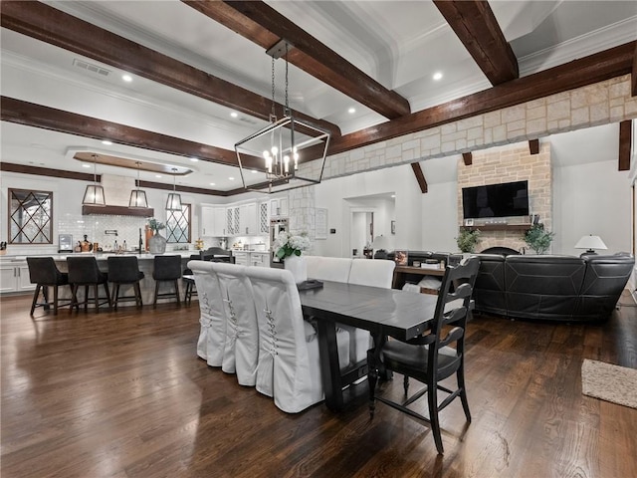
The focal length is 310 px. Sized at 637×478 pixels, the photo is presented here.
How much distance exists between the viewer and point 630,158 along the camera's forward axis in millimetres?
5859

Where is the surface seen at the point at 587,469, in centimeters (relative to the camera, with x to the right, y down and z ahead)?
(140, 120, 159)

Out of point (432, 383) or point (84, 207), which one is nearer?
point (432, 383)

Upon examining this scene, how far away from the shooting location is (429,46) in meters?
3.12

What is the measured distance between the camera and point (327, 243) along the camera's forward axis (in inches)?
341

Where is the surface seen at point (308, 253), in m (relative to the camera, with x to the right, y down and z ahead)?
(-0.25, 0.35, 7.35)

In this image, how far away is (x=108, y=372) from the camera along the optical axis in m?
2.77

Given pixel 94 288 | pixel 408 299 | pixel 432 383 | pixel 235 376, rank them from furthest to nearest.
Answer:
pixel 94 288
pixel 235 376
pixel 408 299
pixel 432 383

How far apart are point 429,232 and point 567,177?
10.6 ft

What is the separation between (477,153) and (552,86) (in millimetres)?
4706

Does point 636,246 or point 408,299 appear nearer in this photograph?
point 408,299

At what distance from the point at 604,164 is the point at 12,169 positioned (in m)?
12.8

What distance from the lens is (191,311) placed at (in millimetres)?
5176

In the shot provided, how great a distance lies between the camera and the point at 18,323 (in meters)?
4.42

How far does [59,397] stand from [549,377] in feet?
13.0

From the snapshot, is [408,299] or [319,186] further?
[319,186]

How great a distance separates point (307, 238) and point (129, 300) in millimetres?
4222

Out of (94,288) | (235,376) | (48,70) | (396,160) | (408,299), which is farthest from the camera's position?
(94,288)

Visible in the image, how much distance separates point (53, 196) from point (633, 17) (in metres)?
10.4

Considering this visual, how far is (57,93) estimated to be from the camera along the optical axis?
141 inches

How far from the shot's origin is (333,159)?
214 inches

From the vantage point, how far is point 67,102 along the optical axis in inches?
147

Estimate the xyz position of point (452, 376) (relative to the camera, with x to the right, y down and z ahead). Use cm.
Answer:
(116, 119, 265)
